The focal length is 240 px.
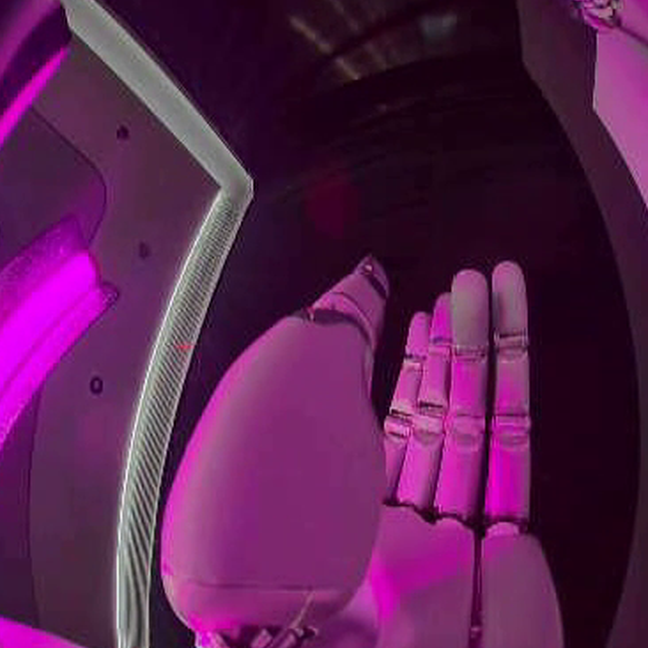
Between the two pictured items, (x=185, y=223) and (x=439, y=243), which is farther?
(x=185, y=223)

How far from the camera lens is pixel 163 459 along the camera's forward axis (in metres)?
1.203

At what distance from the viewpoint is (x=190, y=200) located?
1410mm

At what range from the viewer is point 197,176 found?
4.707 ft

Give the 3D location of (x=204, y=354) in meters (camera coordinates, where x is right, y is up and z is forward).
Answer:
(-0.704, -0.129, 1.322)

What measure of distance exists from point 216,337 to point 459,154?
1.362 m

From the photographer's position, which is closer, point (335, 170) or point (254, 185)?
point (335, 170)

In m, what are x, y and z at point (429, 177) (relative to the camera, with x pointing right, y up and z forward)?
(0.387, 0.458, 0.811)

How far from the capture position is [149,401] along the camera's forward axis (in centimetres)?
119.6

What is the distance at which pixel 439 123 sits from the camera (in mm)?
894

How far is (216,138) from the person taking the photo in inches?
58.97

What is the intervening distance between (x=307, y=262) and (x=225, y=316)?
1.901 feet

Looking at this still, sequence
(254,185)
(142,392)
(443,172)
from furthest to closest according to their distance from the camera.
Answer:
1. (254,185)
2. (142,392)
3. (443,172)

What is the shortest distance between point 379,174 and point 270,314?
0.688m

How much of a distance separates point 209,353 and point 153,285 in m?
0.492

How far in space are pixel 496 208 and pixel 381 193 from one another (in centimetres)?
45.2

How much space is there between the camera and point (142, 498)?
1060 mm

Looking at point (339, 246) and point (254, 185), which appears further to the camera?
point (254, 185)

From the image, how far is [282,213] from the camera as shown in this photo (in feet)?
4.400

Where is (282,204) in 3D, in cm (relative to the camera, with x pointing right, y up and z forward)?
(-25.2, 57.4, 138.6)

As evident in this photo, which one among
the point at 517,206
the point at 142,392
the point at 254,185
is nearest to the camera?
the point at 517,206

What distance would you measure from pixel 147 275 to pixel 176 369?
48.3 centimetres

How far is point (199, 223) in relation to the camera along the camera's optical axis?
4.850ft
